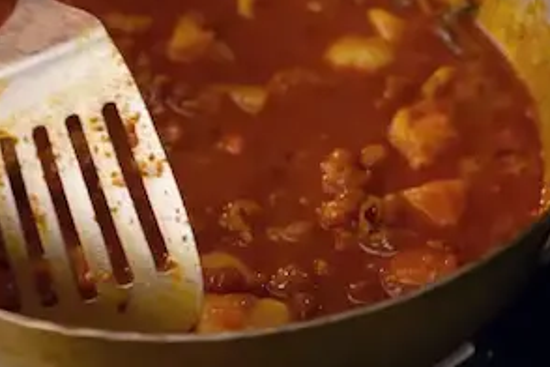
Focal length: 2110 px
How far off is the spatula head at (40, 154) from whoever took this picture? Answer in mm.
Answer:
I'd say 767 mm.
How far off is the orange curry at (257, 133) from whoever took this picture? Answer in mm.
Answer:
I'd say 782 mm.
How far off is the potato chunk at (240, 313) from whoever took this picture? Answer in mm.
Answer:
I'd say 697 mm.
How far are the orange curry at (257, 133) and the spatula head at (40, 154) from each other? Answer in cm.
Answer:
About 8.1 cm, straight-line.
